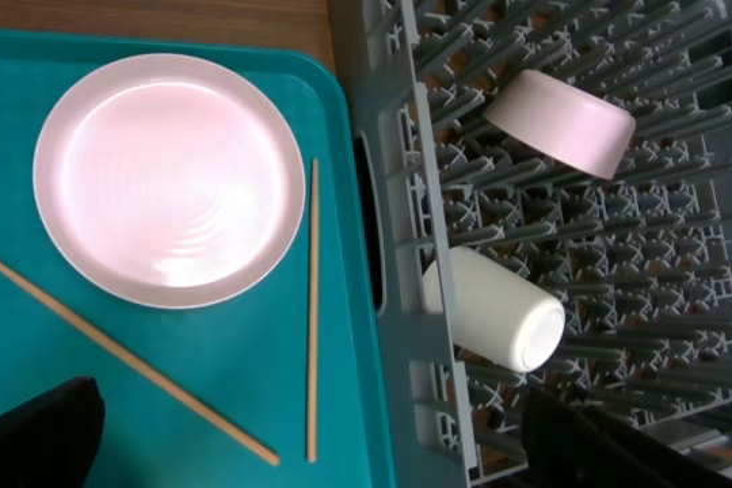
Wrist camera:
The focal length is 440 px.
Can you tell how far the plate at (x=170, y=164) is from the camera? 33.0 centimeters
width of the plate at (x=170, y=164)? 18.8 centimeters
